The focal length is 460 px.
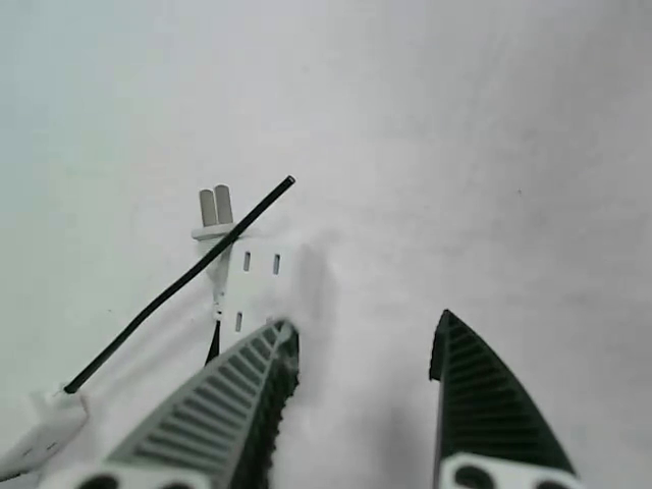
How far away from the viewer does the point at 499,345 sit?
5.54 inches

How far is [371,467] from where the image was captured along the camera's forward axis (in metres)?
0.145

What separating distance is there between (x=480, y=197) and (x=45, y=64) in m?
0.189

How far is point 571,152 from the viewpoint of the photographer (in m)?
0.141

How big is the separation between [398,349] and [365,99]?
8.4cm

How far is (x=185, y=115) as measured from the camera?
180 mm

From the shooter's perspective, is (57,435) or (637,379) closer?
(637,379)

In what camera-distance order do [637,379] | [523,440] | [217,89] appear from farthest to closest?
[217,89]
[637,379]
[523,440]

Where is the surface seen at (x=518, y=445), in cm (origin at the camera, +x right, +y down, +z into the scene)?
(3.7, 3.7, 8.4)

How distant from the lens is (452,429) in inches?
3.45

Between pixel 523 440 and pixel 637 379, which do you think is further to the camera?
pixel 637 379

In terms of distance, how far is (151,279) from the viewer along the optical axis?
7.10 inches

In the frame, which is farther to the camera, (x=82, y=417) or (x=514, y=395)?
(x=82, y=417)

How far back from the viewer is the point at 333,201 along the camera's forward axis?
0.521 feet

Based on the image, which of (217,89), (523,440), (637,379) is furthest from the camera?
(217,89)

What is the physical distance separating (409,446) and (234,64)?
0.145 m

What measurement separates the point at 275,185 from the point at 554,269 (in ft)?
0.309

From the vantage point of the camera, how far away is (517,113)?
147 mm

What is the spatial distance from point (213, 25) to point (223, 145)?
1.83 inches

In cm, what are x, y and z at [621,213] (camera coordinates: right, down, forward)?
(8.9, -0.7, 13.5)

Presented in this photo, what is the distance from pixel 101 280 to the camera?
0.187m

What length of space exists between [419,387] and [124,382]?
113 mm

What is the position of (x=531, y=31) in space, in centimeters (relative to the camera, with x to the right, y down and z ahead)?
(6.8, -6.6, 14.8)
